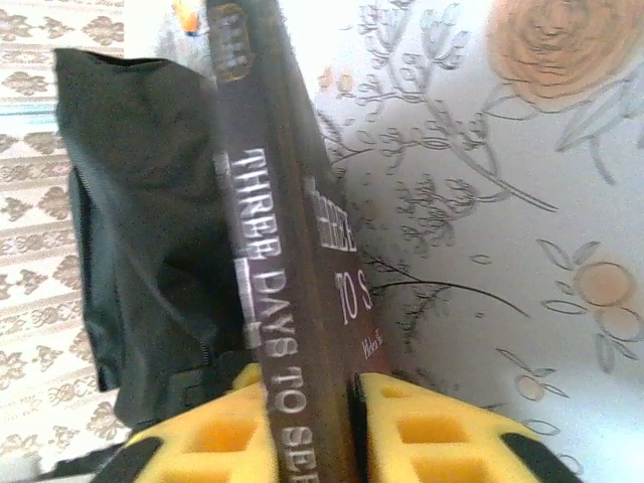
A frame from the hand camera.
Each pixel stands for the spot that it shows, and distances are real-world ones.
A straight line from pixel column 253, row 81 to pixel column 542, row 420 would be 124mm long.
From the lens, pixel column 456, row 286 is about 137mm away.
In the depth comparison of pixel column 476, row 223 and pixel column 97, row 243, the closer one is pixel column 476, row 223.
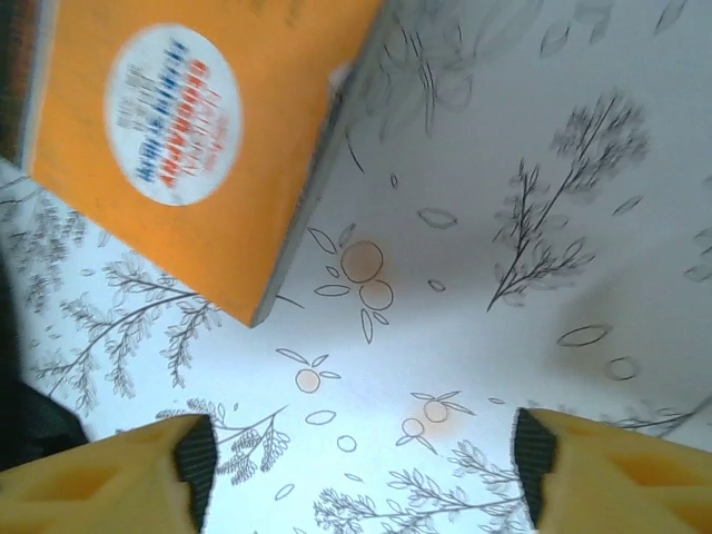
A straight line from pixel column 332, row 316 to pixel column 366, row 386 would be 23mm long.
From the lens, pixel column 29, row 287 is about 179mm away.
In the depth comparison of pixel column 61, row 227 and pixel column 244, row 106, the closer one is pixel column 244, row 106.
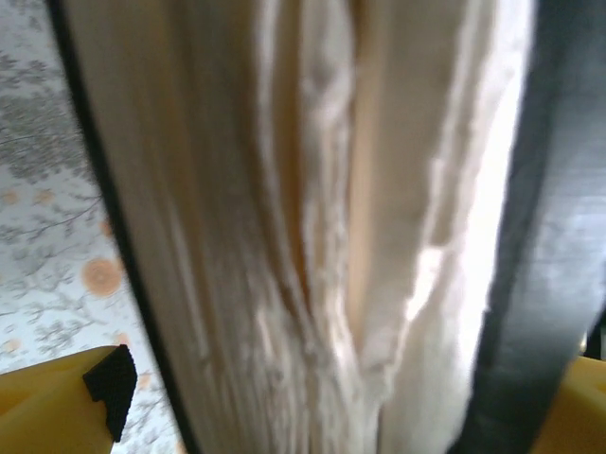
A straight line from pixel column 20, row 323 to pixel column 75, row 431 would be 289mm long.
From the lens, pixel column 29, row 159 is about 339mm away.
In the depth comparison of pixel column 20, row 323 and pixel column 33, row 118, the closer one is pixel column 20, row 323.
